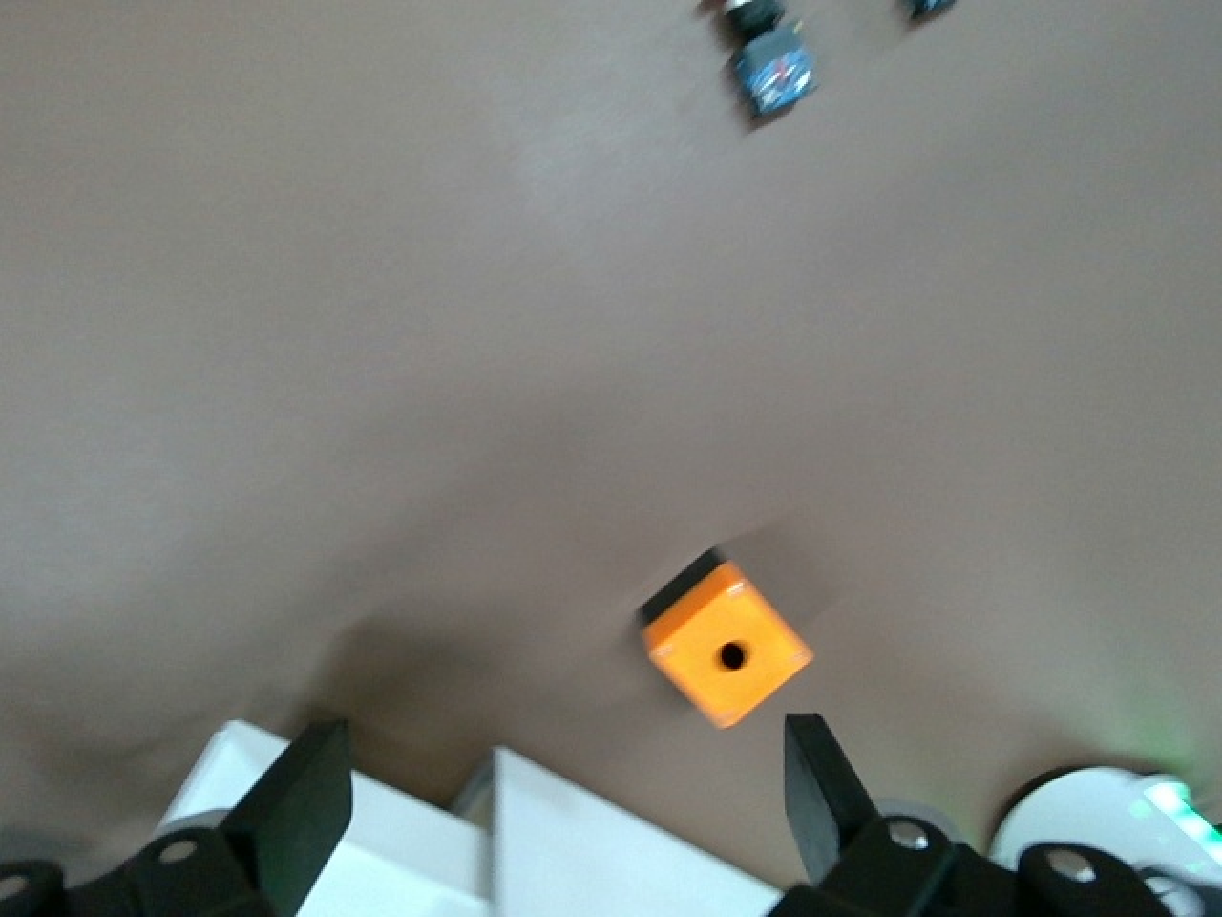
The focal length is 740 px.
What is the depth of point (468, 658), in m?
0.511
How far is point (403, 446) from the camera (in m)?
0.472
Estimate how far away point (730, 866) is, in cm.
58.5
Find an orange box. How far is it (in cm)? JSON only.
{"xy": [718, 640], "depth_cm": 46.2}
